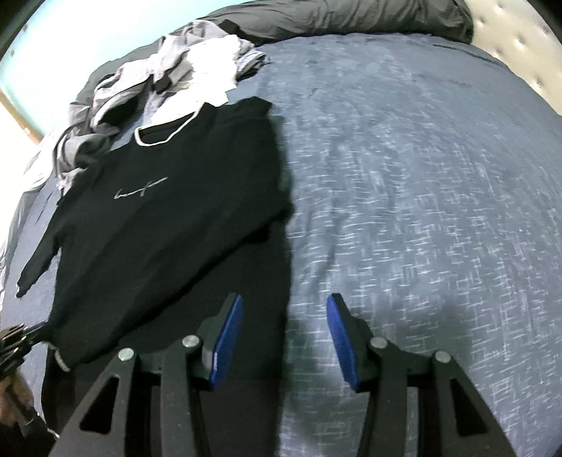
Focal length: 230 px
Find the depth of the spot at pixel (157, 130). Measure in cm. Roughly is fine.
Roughly 37 centimetres.

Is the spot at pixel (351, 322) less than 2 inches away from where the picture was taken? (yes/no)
No.

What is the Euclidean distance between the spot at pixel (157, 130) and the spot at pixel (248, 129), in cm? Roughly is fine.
Roughly 26 centimetres.

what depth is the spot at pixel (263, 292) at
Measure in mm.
Roughly 173 millimetres.

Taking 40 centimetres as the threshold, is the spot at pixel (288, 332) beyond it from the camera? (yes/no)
No.

